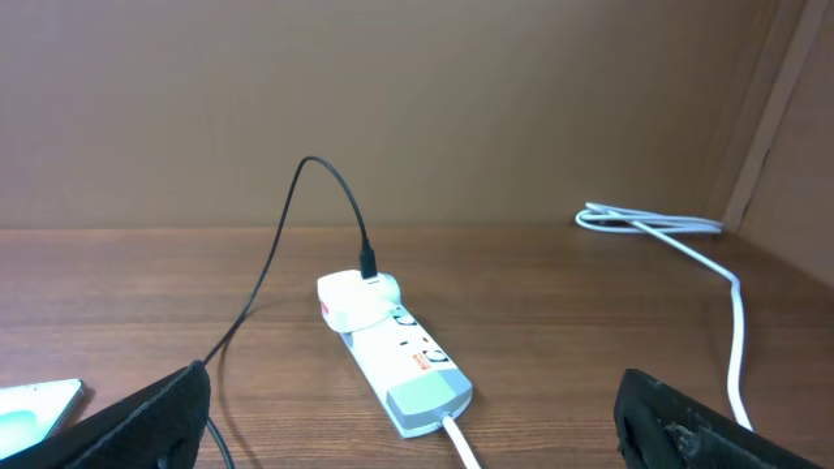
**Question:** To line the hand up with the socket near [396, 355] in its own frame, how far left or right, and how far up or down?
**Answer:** In the gripper's frame, pointing the fingers straight at the socket near [396, 355] calls for a shift of 14 mm to the left and 162 mm down.

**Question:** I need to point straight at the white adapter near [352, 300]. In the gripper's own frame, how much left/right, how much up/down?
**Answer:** It's 53 mm to the left and 131 mm down.

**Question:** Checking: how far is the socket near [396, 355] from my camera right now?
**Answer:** Close to 344 mm.

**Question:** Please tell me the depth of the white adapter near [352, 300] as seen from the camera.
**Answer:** It's 362 mm away.

